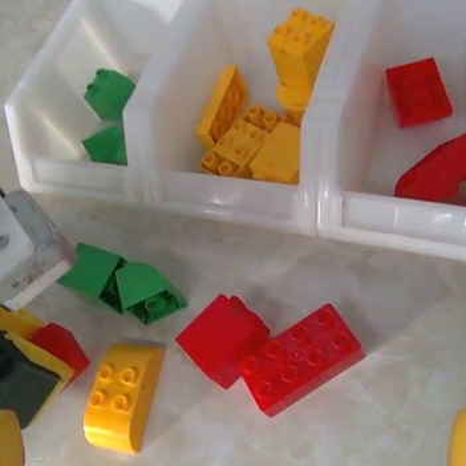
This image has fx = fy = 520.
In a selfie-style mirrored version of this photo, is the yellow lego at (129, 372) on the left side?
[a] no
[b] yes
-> a
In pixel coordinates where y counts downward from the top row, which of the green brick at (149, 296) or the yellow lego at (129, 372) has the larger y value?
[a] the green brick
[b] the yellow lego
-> b
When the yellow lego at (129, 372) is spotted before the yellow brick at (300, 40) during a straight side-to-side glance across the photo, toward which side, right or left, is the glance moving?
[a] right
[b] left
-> a
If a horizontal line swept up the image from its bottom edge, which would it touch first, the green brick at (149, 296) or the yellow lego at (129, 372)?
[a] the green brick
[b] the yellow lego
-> b
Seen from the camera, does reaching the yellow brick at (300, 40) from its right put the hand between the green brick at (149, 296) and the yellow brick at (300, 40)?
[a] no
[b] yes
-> a
